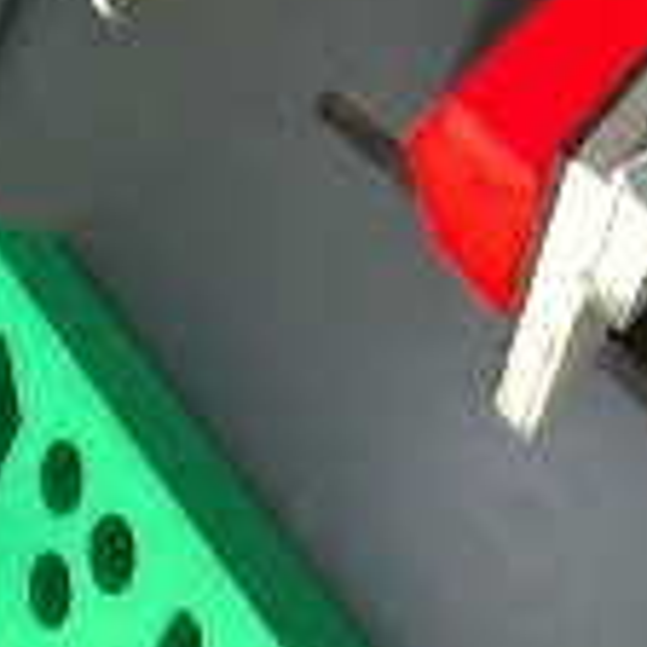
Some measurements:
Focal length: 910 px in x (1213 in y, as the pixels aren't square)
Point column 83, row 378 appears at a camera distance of 330 mm.
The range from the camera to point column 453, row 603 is 313 mm.
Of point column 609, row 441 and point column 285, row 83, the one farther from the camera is point column 285, row 83.
